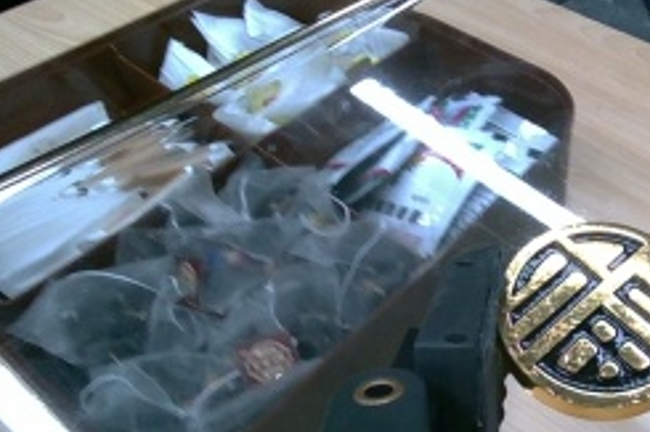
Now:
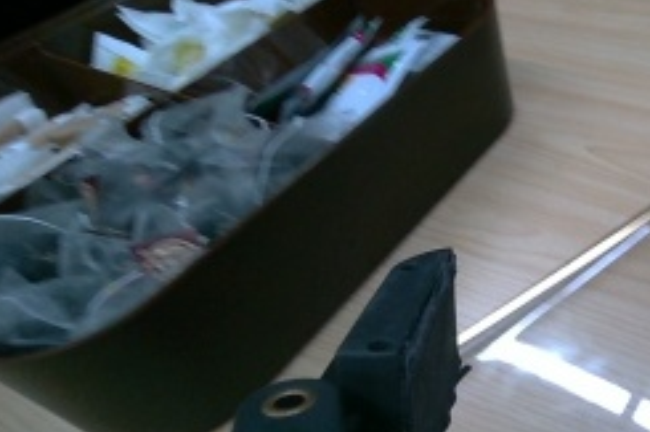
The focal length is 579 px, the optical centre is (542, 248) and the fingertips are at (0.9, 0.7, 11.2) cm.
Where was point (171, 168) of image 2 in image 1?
[266, 262]
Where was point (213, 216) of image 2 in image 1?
[300, 312]
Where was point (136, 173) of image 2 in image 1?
[228, 250]
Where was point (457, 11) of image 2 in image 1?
[531, 88]
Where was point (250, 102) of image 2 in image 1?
[332, 178]
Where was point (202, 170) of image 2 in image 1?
[291, 260]
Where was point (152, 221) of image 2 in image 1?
[250, 319]
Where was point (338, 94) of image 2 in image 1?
[411, 171]
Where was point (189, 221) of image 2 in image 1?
[280, 318]
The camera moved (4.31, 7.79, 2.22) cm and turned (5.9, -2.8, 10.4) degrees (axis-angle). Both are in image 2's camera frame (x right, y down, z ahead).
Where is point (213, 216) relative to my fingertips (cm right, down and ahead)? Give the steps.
Same point in image 1: (300, 312)
Lens distortion: small
Without the rotation = (300, 312) rotated by (-5.9, 2.8, -10.4) degrees = (349, 412)
Shift in y = 412 - 216 = 196 px
Pixels from centre = 412 - 248 = 164 px
Depth = (focal length * move down - pixels from centre * move ahead) / shift = (579 * 7.79 - 164 * 2.22) / 196 = (4510.41 - 364.08) / 196 = 4146.33 / 196 = 21.2 cm
Right of the camera ~ -12.2 cm
Down from the camera ~ -1.2 cm
From the fingertips = (right, down, depth) - fingertips = (-12.2, -1.2, 21.2) - (0.9, 0.7, 11.2) = (-13.1, -1.9, 10.0) cm
Between the fingers? no
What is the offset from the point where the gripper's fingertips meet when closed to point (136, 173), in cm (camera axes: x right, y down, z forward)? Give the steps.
Same point in image 1: (228, 250)
Lens distortion: small
Without the rotation = (228, 250) rotated by (-5.9, 2.8, -10.4) degrees = (271, 362)
Shift in y = 362 - 173 = 189 px
Pixels from centre = 362 - 248 = 114 px
Depth = (focal length * move down - pixels from centre * move ahead) / shift = (579 * 7.79 - 114 * 2.22) / 189 = (4510.41 - 253.08) / 189 = 4257.33 / 189 = 22.5 cm
Right of the camera ~ -16.0 cm
Down from the camera ~ -3.0 cm
From the fingertips = (right, down, depth) - fingertips = (-16.0, -3.0, 22.5) - (0.9, 0.7, 11.2) = (-16.9, -3.7, 11.3) cm
Between the fingers? no
